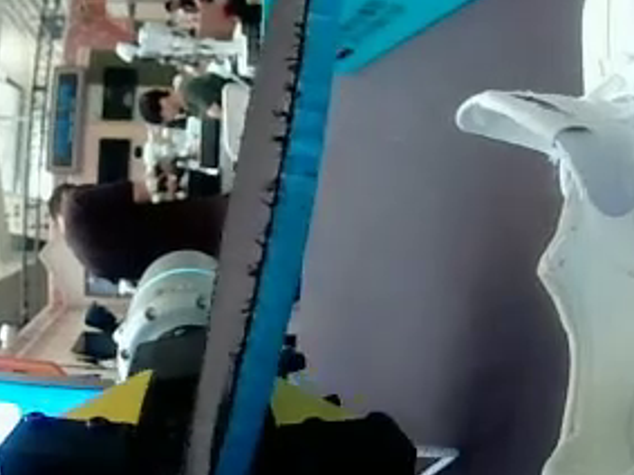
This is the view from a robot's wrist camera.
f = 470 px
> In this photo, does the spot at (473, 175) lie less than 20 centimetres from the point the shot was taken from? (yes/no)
No.
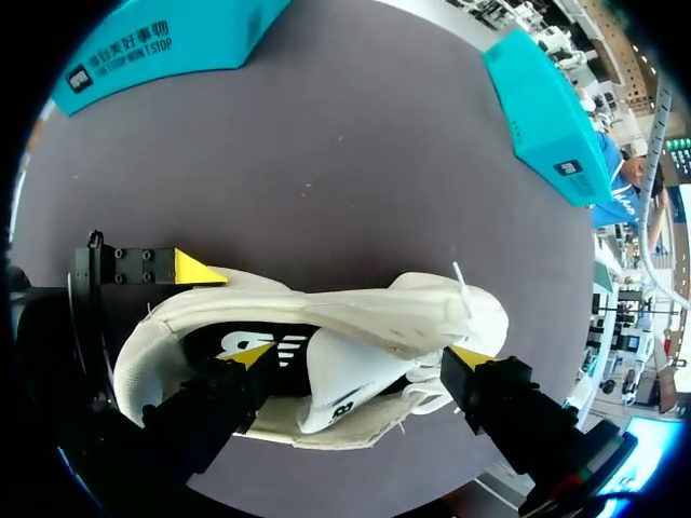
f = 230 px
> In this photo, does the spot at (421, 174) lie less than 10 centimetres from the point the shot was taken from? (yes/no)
No.
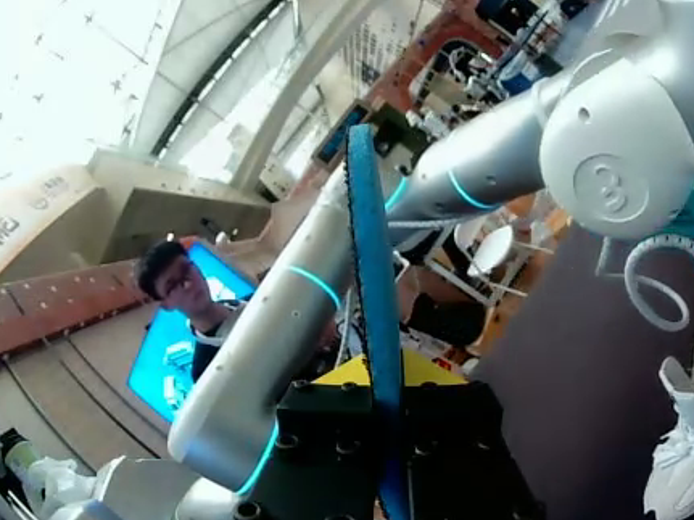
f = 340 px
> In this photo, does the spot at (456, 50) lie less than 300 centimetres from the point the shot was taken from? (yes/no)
No.
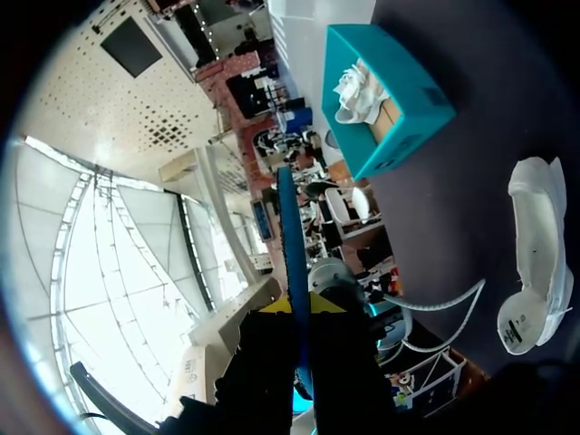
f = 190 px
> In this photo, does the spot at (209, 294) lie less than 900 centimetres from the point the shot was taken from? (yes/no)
Yes.
